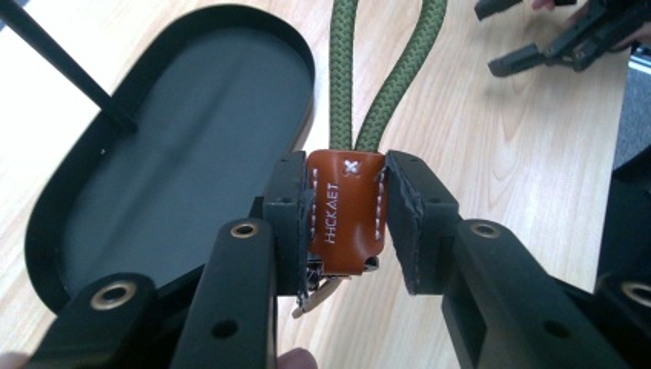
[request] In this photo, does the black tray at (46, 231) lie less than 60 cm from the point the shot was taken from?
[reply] Yep
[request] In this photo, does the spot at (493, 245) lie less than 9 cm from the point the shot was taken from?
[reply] Yep
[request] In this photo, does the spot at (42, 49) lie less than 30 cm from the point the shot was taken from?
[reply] Yep
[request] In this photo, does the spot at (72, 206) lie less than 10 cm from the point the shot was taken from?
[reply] Nope
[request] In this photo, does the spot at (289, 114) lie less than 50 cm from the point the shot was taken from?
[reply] Yep
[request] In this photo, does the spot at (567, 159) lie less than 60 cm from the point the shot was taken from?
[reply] Yep
